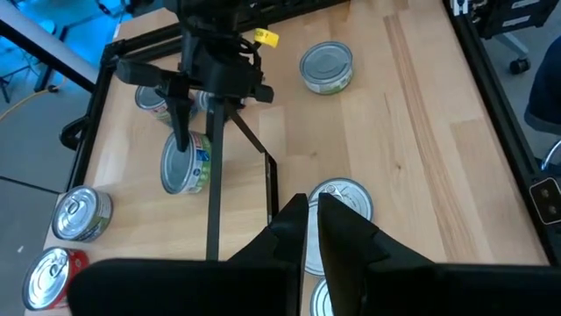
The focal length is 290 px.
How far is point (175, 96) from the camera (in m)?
0.312
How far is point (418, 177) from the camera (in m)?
0.373
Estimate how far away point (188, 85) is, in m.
0.317
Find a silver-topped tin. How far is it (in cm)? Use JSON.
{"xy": [84, 210], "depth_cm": 43.0}
